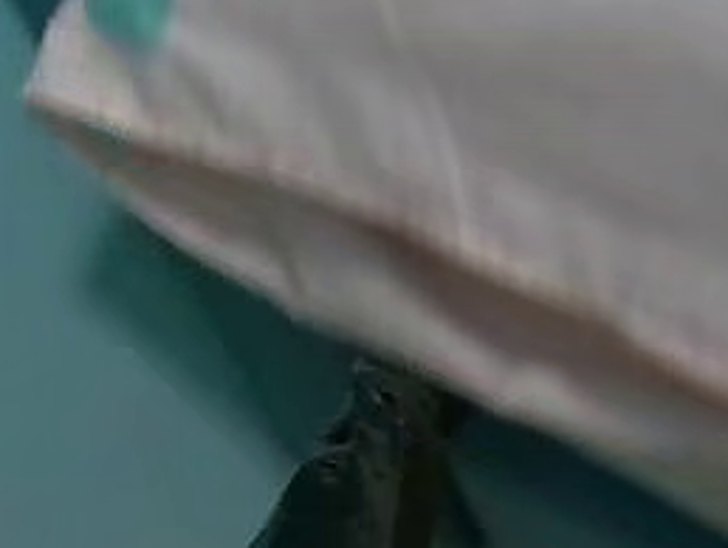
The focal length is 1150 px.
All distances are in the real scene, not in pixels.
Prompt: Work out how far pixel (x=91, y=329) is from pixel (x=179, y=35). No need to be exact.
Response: 25 cm.

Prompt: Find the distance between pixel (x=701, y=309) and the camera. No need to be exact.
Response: 28 cm.

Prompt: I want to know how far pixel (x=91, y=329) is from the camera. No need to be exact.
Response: 54 cm.

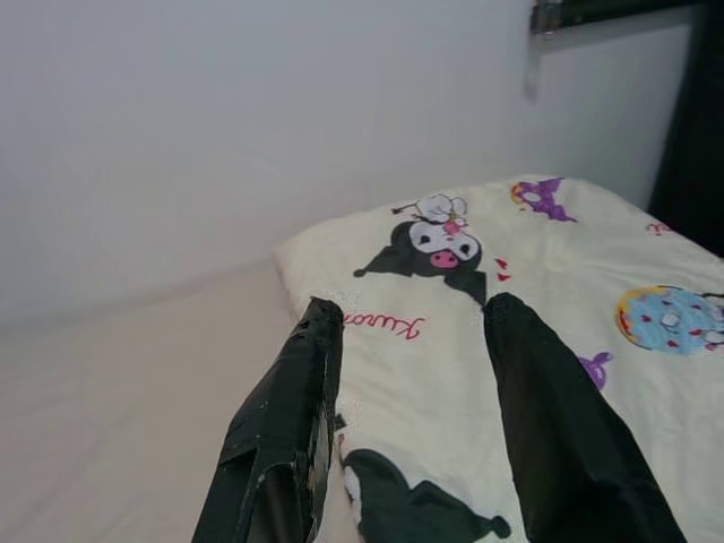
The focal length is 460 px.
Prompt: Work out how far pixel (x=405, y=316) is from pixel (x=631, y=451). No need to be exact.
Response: 58 cm.

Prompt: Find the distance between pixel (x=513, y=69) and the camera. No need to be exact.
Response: 88 cm.

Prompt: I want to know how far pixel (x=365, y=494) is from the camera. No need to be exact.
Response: 44 cm.

